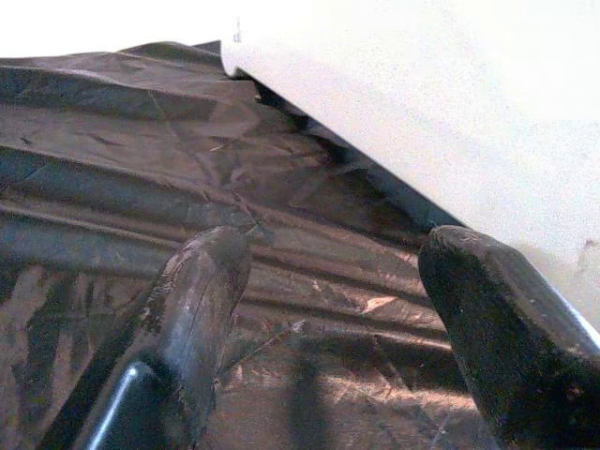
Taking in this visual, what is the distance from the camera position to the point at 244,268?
9.3 cm

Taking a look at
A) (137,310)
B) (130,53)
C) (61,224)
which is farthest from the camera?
(130,53)

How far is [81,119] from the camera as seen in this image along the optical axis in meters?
0.332

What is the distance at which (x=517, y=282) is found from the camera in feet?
0.217

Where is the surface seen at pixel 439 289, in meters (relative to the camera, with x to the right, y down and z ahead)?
(0.032, 0.015, 0.089)

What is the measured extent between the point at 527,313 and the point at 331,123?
11.20 inches

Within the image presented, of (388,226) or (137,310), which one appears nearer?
(137,310)

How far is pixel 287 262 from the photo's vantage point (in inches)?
7.86

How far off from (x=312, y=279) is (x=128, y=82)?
1.110ft

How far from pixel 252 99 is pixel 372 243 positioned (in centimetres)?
25.8

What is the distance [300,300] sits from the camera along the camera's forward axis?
175mm

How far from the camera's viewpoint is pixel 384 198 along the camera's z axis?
0.866 ft

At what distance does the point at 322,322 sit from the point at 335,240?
60 millimetres

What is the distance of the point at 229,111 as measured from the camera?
14.64 inches

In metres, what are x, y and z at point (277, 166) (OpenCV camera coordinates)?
(-0.021, -0.045, 0.293)

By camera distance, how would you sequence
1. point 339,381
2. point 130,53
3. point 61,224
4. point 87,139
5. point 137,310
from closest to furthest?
point 137,310 → point 339,381 → point 61,224 → point 87,139 → point 130,53

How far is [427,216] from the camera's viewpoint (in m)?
0.244

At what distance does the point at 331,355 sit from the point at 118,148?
0.236 m

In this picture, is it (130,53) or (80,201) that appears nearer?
(80,201)

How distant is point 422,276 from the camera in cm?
9.9

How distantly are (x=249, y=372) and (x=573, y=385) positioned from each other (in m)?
0.118

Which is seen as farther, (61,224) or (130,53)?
(130,53)

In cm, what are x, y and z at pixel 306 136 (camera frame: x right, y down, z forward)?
(0.1, -8.1, 34.7)
